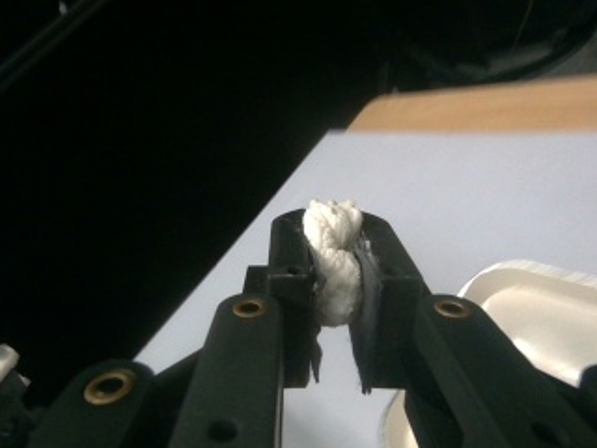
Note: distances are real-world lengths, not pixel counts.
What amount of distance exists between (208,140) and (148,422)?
1.04m

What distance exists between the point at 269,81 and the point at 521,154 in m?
0.89

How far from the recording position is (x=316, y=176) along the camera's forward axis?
1.730 feet

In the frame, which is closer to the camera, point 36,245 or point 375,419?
point 375,419

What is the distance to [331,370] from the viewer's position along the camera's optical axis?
1.037 ft

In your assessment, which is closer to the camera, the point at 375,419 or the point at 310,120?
the point at 375,419

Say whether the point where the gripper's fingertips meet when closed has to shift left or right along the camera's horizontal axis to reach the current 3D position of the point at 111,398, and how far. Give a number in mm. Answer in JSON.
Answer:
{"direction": "left", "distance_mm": 31}

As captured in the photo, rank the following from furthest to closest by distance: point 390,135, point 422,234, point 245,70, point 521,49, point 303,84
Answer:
point 521,49
point 303,84
point 245,70
point 390,135
point 422,234

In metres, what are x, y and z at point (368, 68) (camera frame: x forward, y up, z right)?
(1.351, 0.518, 0.231)

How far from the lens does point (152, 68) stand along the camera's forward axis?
0.95 meters

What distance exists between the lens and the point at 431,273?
1.059 ft

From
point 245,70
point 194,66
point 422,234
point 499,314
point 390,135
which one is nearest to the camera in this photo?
point 499,314

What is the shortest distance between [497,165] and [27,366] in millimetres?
1038

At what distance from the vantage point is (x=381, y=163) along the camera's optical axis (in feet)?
1.52

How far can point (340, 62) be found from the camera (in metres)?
1.27

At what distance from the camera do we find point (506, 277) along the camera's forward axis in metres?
0.27

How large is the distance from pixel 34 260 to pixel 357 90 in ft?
3.40

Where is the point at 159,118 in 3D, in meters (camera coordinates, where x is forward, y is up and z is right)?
(0.971, 0.256, -0.337)

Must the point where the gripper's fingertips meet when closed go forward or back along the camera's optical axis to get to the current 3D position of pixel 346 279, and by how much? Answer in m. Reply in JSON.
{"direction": "back", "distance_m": 0.021}

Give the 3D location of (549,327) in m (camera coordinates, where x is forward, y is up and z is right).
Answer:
(0.247, -0.062, 0.150)

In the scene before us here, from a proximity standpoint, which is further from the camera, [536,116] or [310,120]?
[310,120]

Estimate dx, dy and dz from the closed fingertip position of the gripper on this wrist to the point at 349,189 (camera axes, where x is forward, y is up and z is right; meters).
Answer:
(0.350, 0.046, 0.052)

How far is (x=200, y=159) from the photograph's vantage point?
1.04 metres

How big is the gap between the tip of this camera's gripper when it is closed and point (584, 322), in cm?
20.9

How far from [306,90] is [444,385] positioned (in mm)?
1219

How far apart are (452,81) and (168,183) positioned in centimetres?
104.8

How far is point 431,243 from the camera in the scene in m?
0.34
